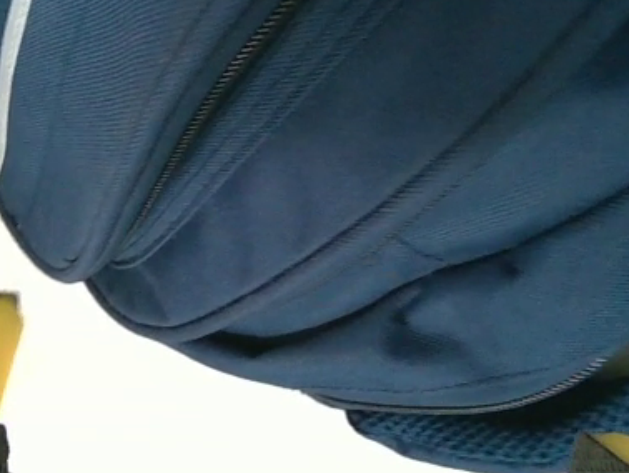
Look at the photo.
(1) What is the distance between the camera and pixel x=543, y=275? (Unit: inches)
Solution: 6 in.
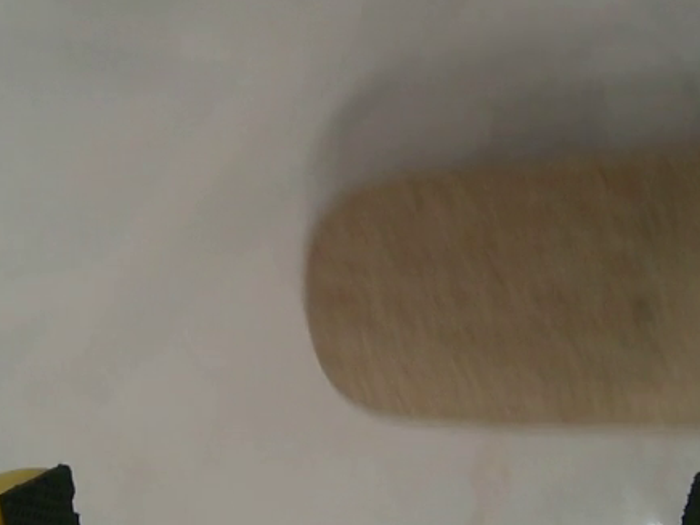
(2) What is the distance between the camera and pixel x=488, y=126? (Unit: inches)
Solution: 6 in.
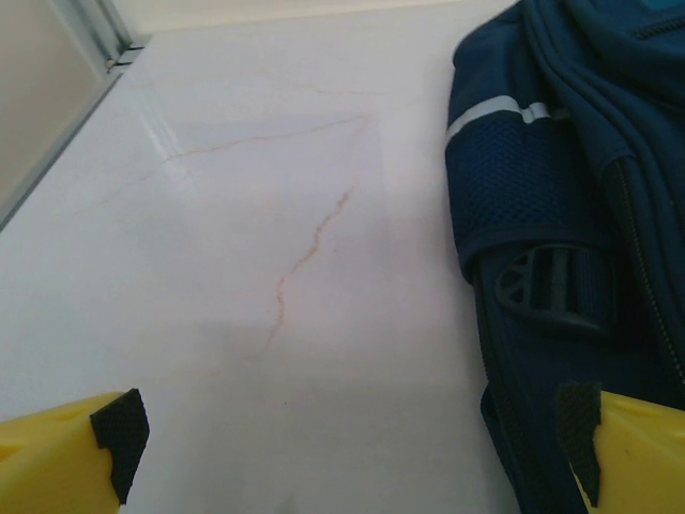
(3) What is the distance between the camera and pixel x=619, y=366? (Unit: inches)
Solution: 5 in.
